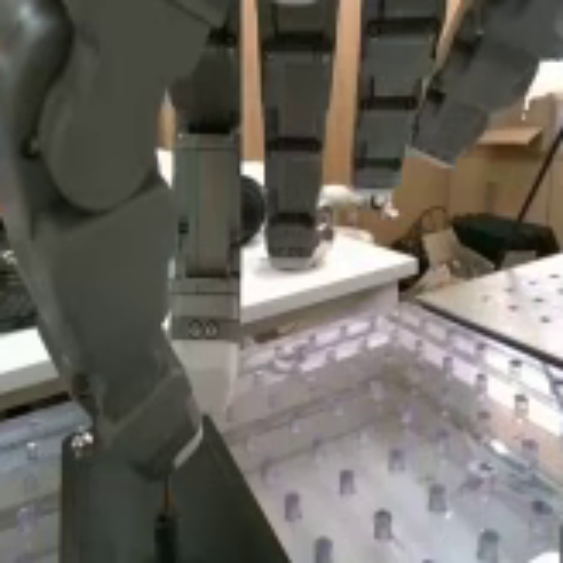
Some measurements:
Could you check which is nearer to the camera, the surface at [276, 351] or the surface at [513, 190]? surface at [276, 351]
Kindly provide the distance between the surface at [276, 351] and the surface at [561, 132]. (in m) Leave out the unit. 0.290
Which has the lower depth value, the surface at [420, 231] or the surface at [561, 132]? surface at [561, 132]
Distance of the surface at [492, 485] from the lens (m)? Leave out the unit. 0.179
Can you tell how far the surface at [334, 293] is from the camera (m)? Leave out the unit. 0.671
